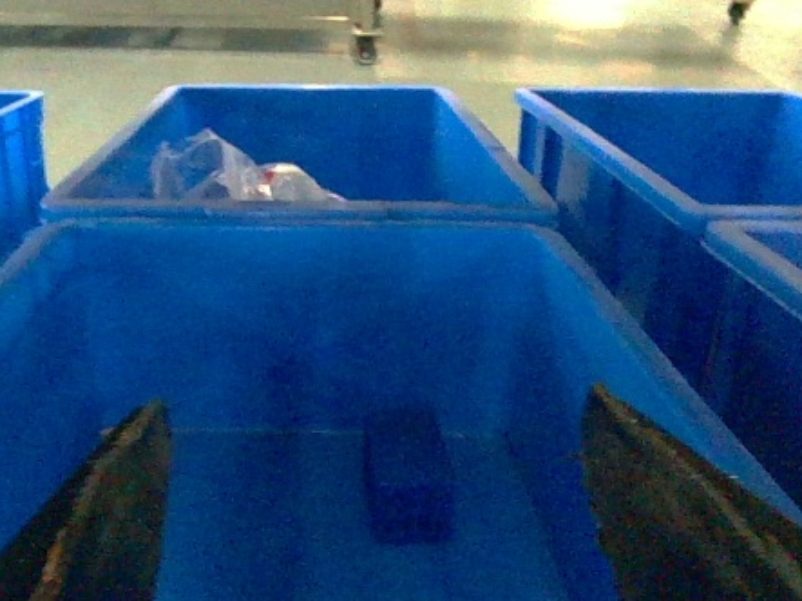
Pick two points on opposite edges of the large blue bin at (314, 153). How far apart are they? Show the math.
True size: about 34.5 cm
Opposite edges: (97, 152), (508, 155)
Apparent size = sqrt((508 - 97)^2 + (155 - 152)^2) = 411 px
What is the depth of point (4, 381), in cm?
36.8
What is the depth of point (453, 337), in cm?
48.1
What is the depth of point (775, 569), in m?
0.07
